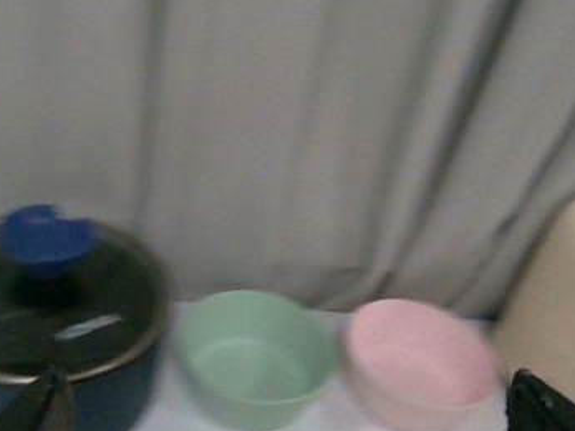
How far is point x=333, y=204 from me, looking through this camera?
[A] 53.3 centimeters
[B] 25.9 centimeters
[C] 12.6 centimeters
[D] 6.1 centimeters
A
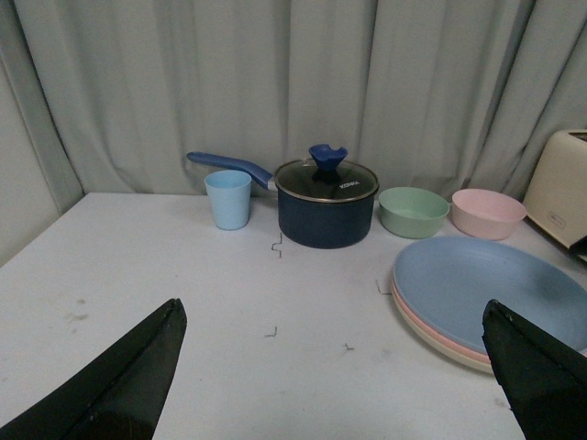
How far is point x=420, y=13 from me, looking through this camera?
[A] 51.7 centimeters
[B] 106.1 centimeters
A
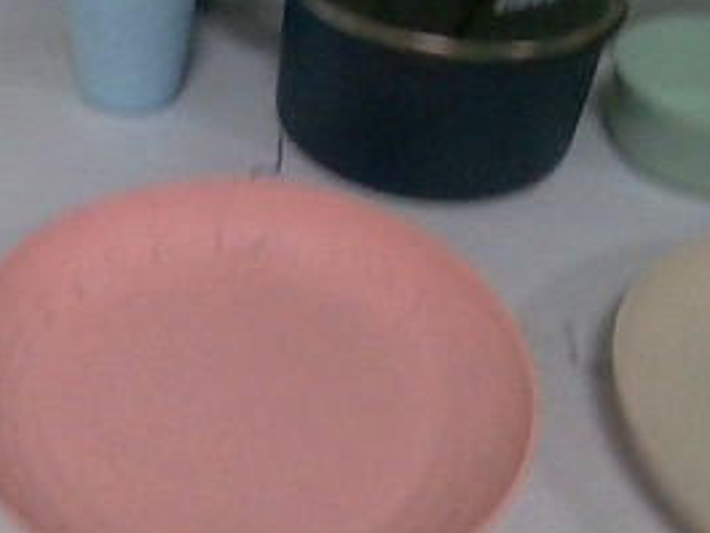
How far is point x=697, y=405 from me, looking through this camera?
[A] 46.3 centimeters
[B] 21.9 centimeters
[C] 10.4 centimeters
A
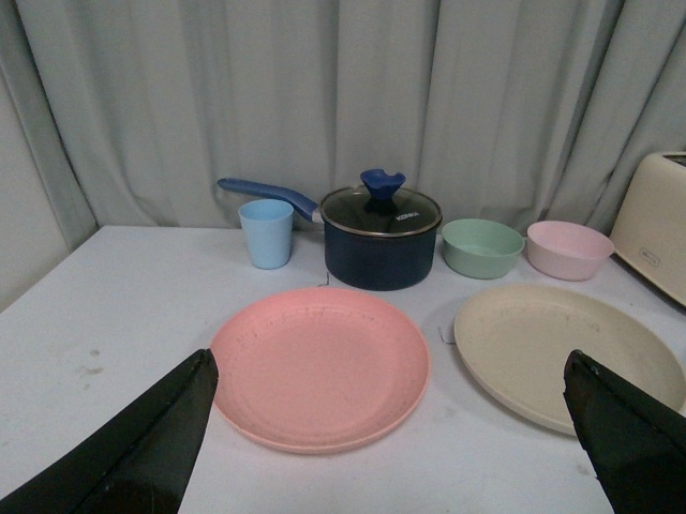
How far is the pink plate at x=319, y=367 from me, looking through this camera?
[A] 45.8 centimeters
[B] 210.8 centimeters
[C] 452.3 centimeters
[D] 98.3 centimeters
A
